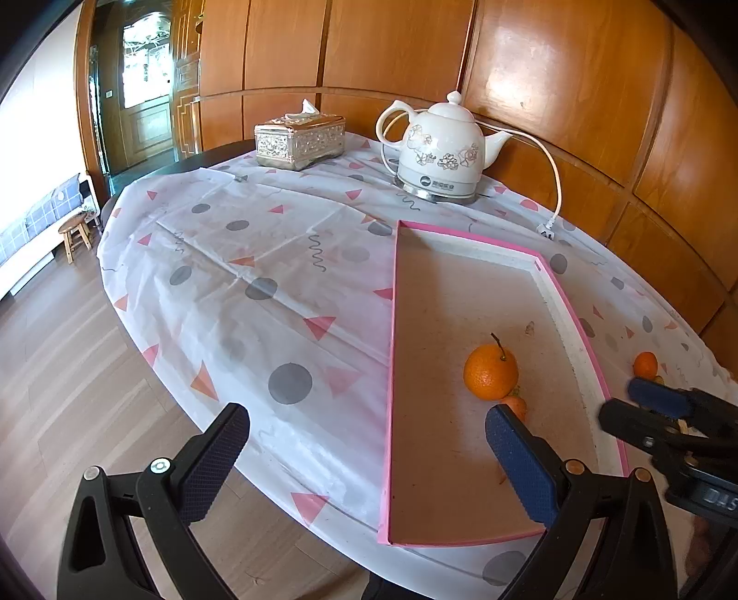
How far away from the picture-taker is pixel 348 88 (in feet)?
1.728

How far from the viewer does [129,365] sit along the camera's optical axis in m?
0.702

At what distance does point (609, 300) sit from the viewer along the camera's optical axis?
32.4cm

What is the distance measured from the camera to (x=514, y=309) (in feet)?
0.867

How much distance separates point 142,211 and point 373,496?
1.678ft

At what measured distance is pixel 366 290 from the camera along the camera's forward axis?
0.856ft

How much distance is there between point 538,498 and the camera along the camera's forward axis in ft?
0.198

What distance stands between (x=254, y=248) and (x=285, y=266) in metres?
0.053

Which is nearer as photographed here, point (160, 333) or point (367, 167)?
point (160, 333)

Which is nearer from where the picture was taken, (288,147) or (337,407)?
(337,407)

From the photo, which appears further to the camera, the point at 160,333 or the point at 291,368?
the point at 160,333

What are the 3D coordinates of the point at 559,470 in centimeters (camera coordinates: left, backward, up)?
(-5.6, -6.0, -4.3)

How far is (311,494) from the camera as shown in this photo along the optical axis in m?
0.153

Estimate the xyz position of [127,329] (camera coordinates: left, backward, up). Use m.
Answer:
(0.251, -0.219, -0.009)

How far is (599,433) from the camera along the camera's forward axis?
0.162 meters

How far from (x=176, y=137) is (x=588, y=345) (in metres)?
2.904

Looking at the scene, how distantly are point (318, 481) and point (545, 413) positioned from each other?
0.176 m

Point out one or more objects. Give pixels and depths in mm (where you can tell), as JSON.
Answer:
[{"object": "stem", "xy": [503, 355], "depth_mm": 175}, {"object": "tissue box", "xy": [300, 138], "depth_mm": 437}, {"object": "shallow pink-rimmed tray", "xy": [398, 323]}, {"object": "white kettle", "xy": [441, 147], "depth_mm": 370}, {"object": "small carrot", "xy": [517, 405]}]
